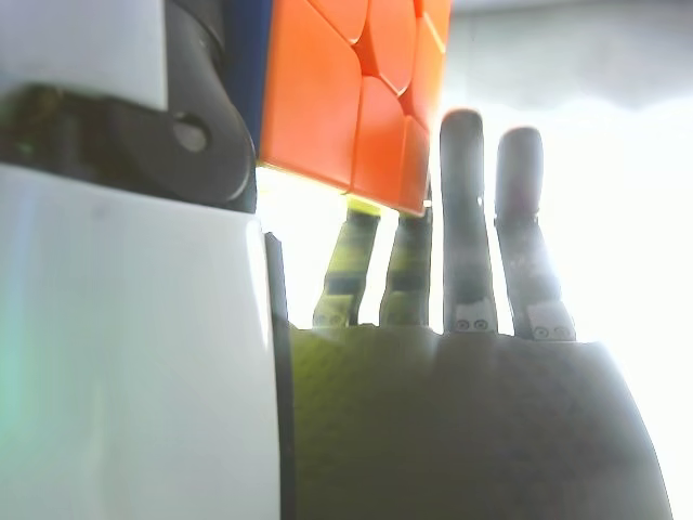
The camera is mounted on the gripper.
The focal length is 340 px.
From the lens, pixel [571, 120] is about 29 centimeters away.
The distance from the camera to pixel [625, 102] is 27 centimeters.
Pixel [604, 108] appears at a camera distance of 28 centimeters.
